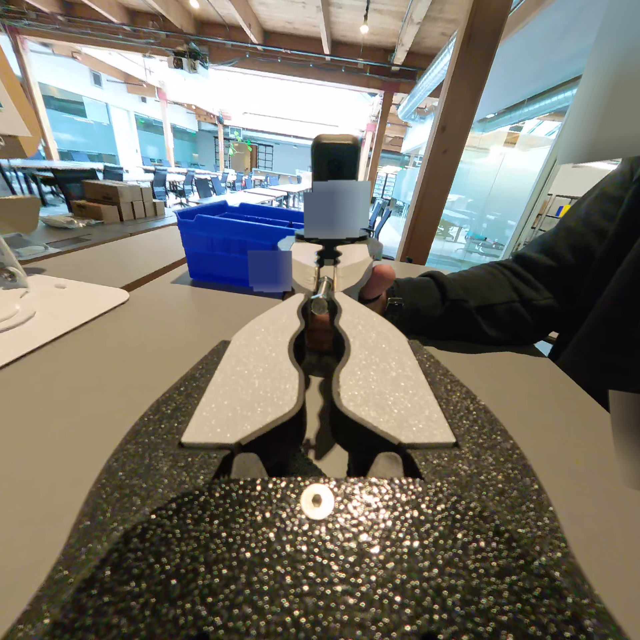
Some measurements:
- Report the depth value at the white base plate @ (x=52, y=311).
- 11.6 inches.
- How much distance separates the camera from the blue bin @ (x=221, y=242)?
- 15.5 inches.
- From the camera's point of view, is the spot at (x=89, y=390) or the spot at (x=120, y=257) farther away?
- The spot at (x=120, y=257).
